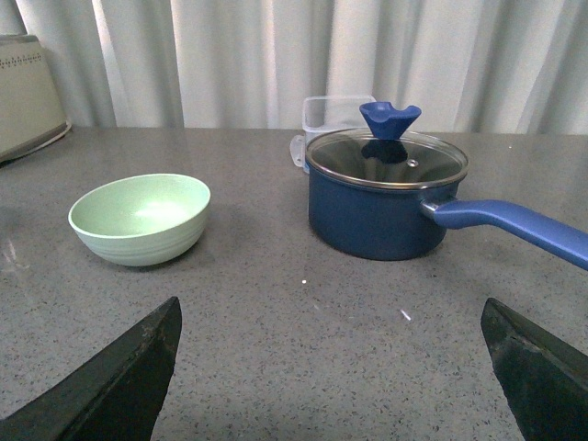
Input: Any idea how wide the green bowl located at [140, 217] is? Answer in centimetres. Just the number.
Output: 11.7
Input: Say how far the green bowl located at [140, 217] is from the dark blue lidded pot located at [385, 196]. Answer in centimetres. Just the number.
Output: 27.9
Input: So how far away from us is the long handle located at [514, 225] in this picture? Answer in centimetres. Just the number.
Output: 26.4
